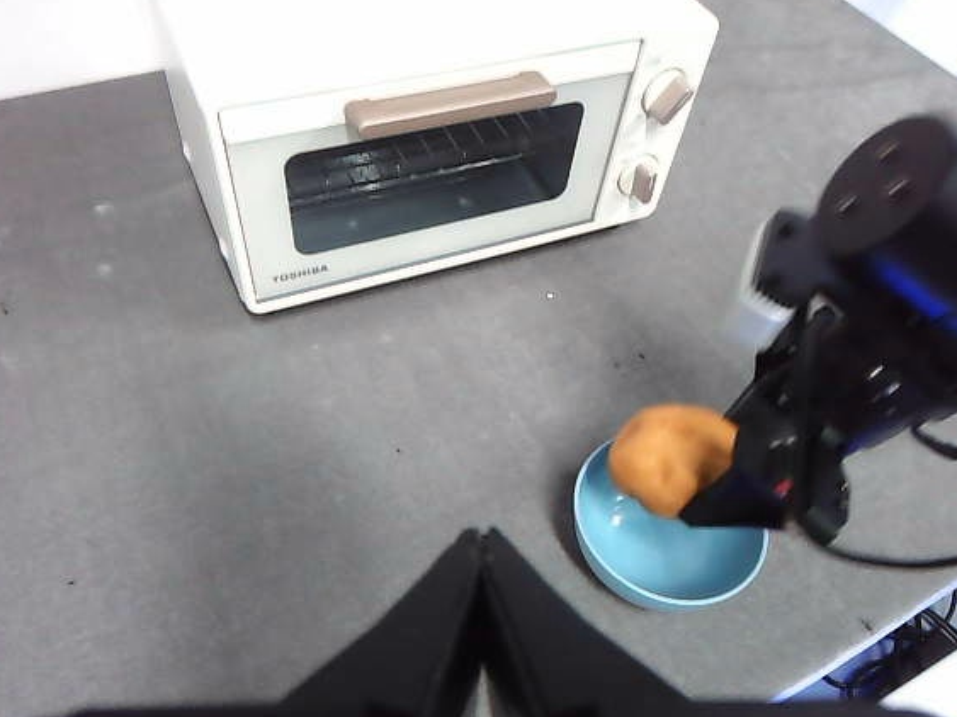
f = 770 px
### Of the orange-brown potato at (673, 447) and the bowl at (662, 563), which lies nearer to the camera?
orange-brown potato

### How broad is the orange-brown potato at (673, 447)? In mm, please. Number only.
60

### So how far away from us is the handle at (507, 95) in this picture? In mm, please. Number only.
482

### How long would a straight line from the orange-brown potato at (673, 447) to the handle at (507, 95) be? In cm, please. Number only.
24.0

